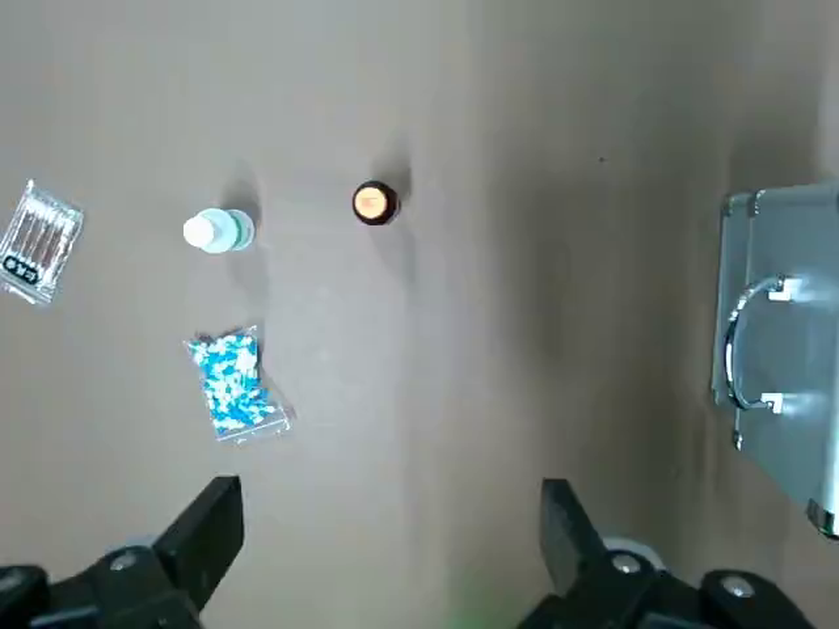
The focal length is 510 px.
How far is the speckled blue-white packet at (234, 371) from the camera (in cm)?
64.5
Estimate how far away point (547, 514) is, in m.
0.131
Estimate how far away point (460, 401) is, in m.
0.627
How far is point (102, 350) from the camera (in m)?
0.623
